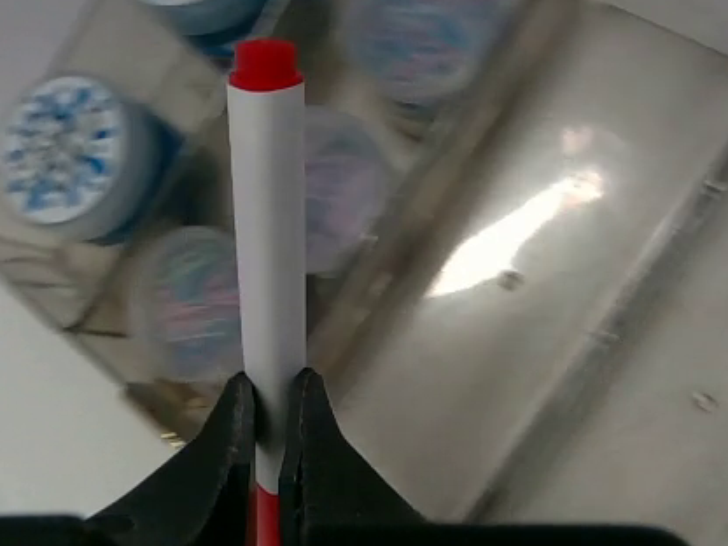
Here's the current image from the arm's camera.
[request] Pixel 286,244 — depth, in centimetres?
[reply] 13.1 cm
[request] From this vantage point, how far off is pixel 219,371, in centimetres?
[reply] 23.9 cm
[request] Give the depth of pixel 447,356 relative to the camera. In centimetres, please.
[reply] 27.4 cm
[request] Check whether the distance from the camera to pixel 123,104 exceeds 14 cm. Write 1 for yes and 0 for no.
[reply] 1
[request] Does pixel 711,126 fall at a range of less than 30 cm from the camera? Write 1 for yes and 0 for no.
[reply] 1
